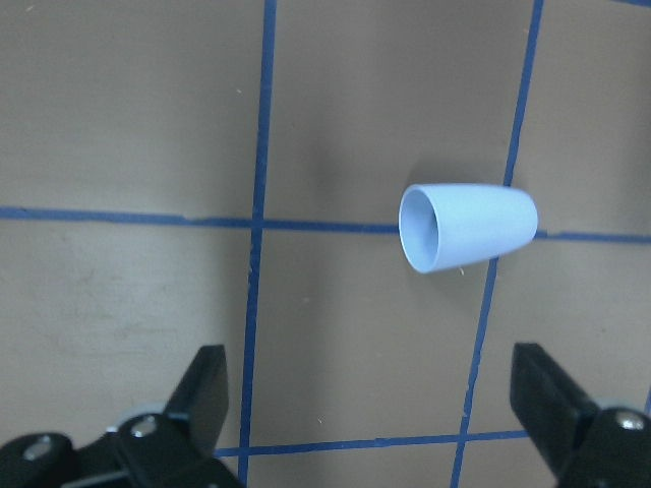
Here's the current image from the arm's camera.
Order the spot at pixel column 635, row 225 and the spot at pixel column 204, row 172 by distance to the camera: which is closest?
spot at pixel column 204, row 172

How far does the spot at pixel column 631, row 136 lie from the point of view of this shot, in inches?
19.2

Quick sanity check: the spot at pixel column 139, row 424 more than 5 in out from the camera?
No

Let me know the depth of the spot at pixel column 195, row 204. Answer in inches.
16.5

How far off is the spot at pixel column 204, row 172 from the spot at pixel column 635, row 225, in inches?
17.8

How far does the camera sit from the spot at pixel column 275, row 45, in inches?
15.8

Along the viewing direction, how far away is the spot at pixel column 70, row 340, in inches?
16.7

